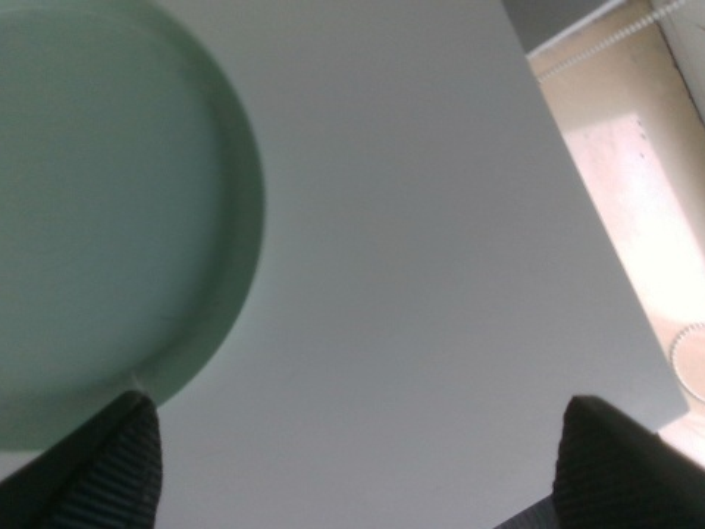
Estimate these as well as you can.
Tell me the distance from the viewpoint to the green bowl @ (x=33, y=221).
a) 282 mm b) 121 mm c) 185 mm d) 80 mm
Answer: a)
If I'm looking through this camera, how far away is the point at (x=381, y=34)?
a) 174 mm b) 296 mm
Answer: b)
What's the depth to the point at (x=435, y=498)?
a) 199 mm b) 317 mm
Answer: b)
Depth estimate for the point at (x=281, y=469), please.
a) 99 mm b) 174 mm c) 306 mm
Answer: c)
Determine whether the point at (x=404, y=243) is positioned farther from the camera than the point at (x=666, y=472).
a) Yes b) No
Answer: a)
